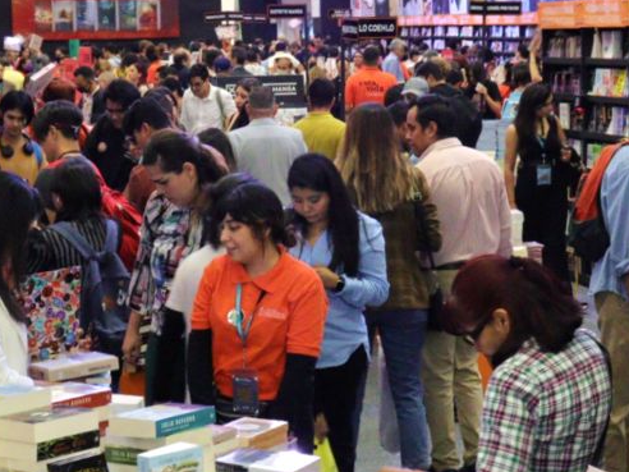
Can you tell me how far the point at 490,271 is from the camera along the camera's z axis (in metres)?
2.89

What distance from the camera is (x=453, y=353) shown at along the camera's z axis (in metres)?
5.66

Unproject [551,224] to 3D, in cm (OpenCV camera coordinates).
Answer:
(143, -7, 839)

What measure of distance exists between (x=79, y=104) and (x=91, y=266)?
7423 millimetres

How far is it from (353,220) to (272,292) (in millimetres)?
791

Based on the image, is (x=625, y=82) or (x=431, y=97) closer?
(x=431, y=97)

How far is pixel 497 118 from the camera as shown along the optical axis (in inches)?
451

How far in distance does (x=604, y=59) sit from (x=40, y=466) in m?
8.96

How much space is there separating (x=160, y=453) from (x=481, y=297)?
762mm

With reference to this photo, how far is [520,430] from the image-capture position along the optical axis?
9.26ft

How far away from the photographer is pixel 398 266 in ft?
17.6

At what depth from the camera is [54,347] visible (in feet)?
15.3

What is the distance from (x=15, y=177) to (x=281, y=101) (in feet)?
22.4

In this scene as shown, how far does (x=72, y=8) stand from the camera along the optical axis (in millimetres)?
27880

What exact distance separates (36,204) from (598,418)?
166cm

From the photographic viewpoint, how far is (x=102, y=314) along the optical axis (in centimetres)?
515

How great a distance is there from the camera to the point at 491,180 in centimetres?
562

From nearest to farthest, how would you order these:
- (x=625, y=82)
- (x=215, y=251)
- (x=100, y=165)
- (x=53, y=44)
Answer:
(x=215, y=251)
(x=100, y=165)
(x=625, y=82)
(x=53, y=44)

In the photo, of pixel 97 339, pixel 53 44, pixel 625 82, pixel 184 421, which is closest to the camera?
pixel 184 421

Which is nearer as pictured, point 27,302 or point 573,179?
point 27,302

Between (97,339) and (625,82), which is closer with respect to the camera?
(97,339)

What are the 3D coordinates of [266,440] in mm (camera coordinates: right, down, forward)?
(-111, 473, 3225)

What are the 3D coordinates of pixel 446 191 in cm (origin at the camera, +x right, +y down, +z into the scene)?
(53, -18, 559)
